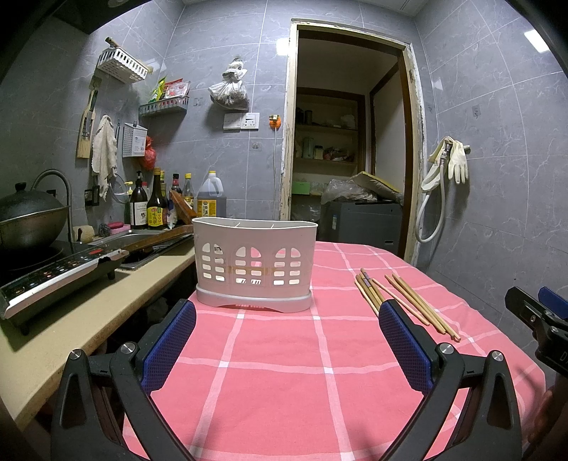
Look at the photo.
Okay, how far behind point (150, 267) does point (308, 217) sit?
1.85 meters
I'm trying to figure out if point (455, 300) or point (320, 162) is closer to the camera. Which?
point (455, 300)
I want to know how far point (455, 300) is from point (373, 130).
2.11 meters
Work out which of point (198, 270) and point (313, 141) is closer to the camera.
point (198, 270)
